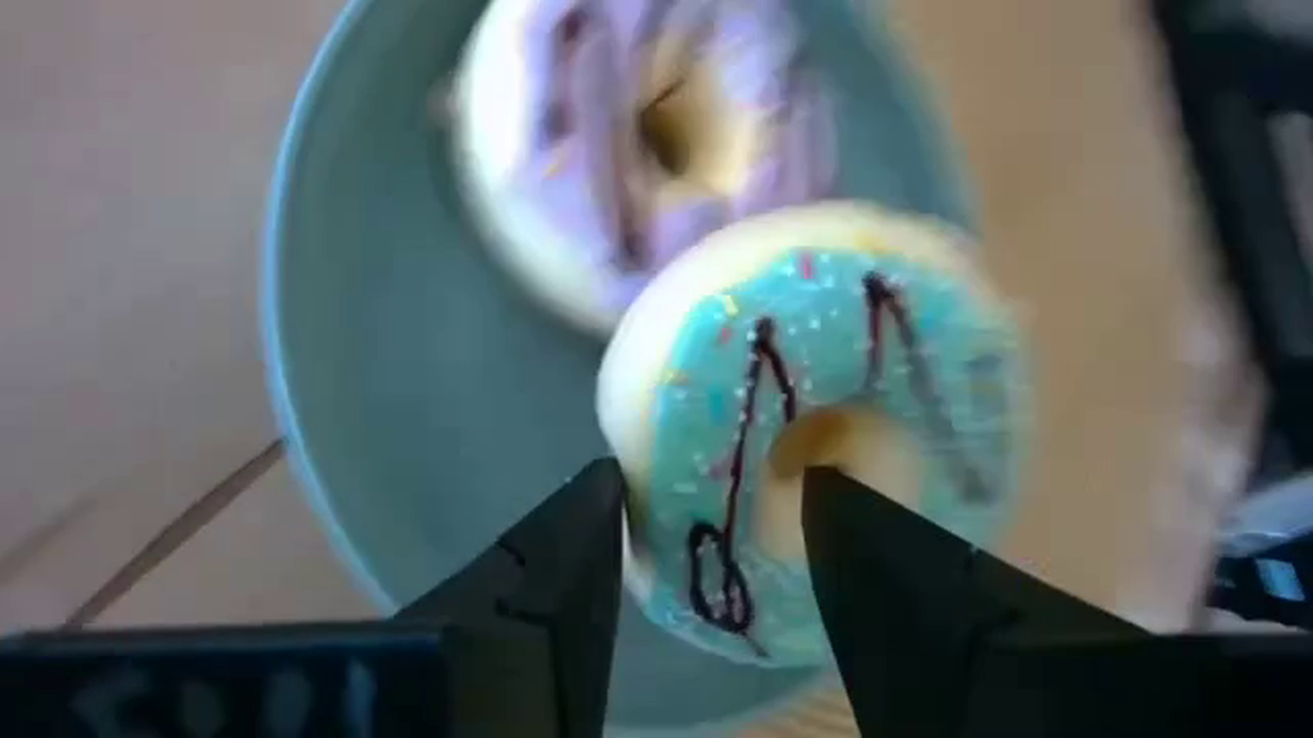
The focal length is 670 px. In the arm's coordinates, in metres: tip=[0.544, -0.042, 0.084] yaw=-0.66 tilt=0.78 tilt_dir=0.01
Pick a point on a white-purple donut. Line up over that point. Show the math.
White-purple donut: pixel (645, 124)
Going straight down, the gripper lands at: (723, 490)
Gap right in the image ≈ -0.003 m
Gap up in the image ≈ 0.070 m
Image right, in the arm's axes = (cos(yaw), sin(yaw)) = (cos(-0.66), sin(-0.66)) = (0.790, -0.613)
Image up, in the arm's axes = (-sin(yaw), cos(yaw)) = (0.613, 0.790)
Move = gap right · image right + gap up · image up = -0.003 · (0.790, -0.613) + 0.070 · (0.613, 0.790) = (0.041, 0.057) m
Goal = tip + move = (0.544, -0.042) + (0.041, 0.057) = (0.585, 0.015) m
Length of the move = √(0.041² + 0.057²) = 0.070 m
Lined up before the move (within 0.02 m)? 0.070 ≥ 0.02, so no
